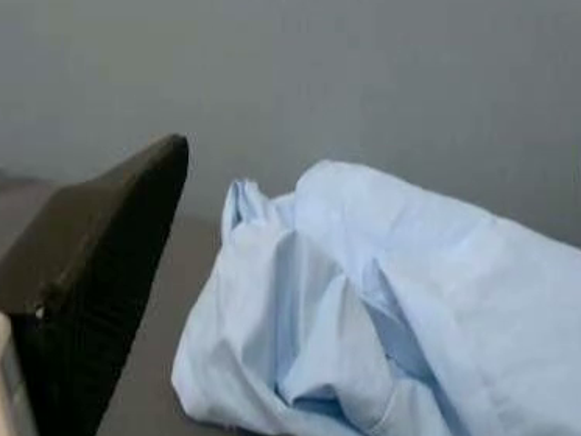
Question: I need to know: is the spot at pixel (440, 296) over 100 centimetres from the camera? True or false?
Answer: False

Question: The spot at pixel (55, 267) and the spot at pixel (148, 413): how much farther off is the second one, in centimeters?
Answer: 39.6

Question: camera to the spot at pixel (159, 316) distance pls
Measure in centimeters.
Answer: 59.0

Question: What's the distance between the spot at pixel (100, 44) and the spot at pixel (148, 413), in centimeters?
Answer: 46.7

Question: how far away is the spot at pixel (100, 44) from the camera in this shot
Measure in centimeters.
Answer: 77.9

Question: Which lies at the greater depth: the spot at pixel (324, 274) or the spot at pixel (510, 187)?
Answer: spot at pixel (510, 187)

